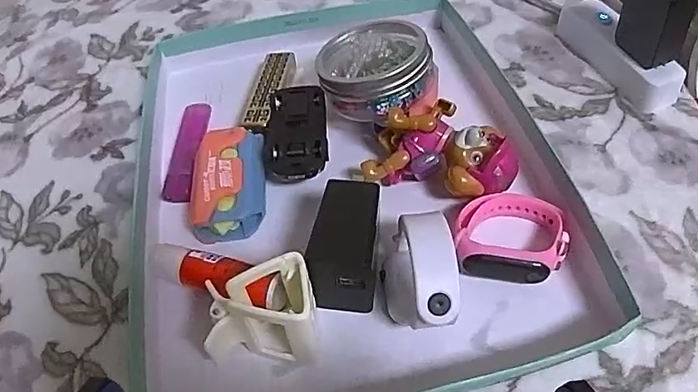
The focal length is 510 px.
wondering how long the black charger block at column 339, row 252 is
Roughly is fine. 6 cm
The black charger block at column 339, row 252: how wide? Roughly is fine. 3 cm
